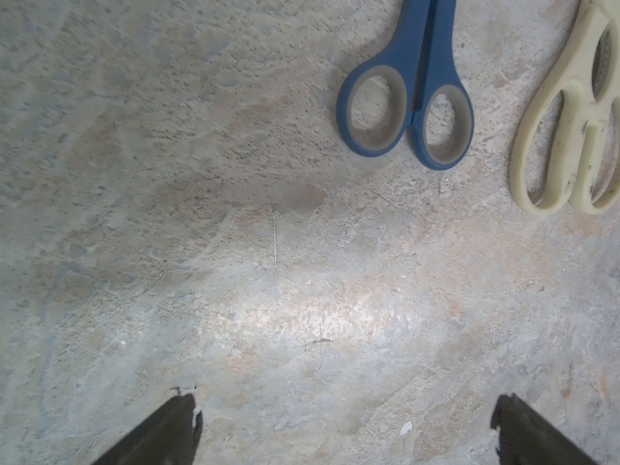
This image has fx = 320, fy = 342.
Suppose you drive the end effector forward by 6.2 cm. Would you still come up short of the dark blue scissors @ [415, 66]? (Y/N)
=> Y.
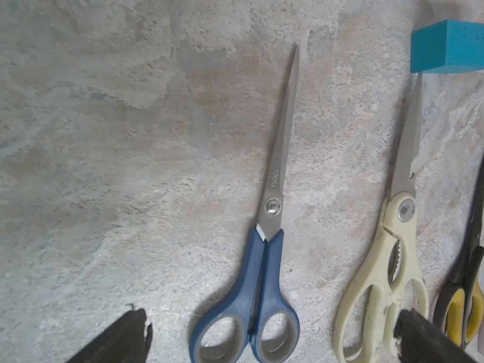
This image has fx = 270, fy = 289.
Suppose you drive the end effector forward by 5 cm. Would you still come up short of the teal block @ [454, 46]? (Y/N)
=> Y.
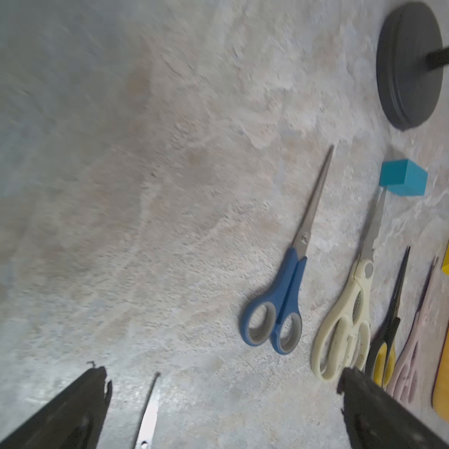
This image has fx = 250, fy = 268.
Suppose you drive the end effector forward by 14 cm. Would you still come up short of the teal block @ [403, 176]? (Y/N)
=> Y.
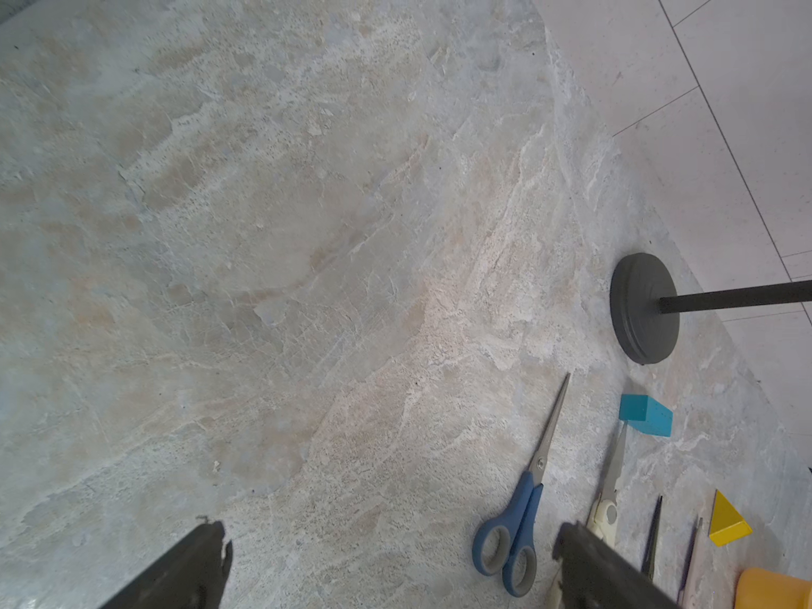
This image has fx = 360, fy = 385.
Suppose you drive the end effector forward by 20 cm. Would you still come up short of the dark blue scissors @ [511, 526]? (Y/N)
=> N.
